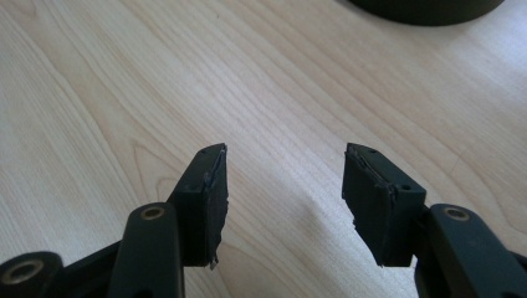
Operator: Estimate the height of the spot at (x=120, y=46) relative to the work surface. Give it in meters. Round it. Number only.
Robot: 0.00
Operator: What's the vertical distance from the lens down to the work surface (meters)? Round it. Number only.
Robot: 0.15
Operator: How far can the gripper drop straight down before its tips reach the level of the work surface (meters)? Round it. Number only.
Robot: 0.04
